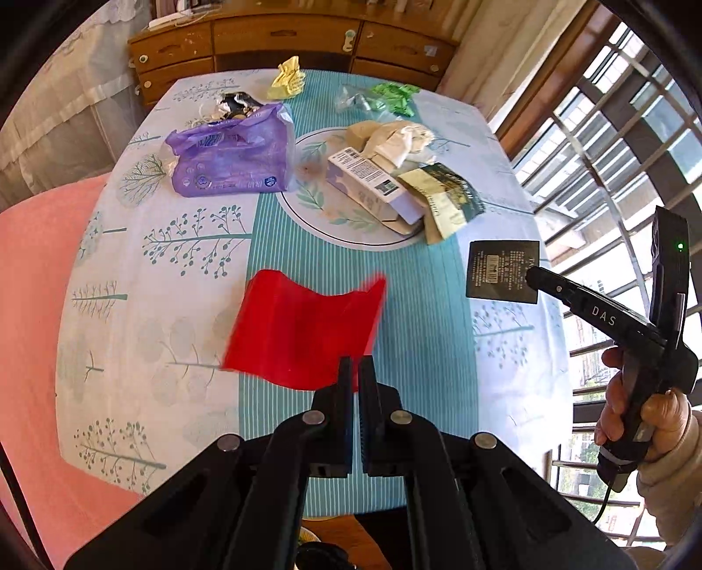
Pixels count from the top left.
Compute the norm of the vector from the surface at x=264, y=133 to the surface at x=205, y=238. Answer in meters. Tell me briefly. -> The distance separating the surface at x=264, y=133 and the surface at x=205, y=238 is roughly 0.118 m.
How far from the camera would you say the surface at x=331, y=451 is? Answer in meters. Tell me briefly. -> The range from the camera to the surface at x=331, y=451 is 0.067 m.
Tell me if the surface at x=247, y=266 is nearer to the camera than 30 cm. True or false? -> True
